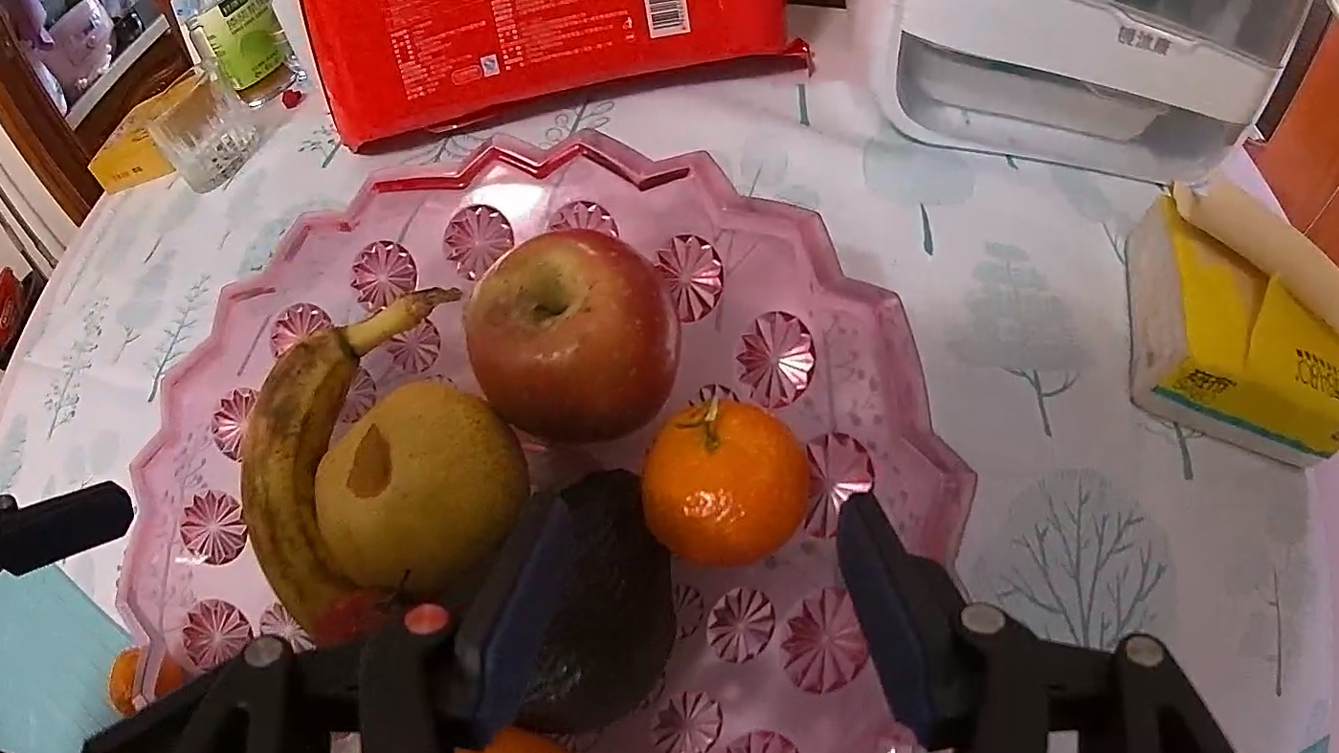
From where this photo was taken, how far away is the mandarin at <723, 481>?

13.9 centimetres.

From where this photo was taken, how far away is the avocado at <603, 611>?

13.1 centimetres.

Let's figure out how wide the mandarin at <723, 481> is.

4.4 centimetres.

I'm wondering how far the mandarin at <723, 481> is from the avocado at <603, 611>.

4.4 centimetres.

